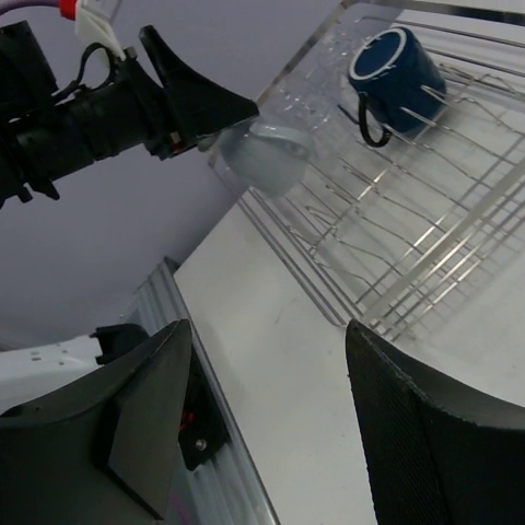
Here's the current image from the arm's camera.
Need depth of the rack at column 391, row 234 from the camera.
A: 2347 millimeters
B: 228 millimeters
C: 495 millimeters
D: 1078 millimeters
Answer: C
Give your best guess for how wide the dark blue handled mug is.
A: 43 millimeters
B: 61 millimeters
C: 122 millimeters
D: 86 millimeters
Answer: D
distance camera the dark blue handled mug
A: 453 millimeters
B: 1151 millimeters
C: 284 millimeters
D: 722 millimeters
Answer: A
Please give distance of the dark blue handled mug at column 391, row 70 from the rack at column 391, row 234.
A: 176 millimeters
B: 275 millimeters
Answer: A
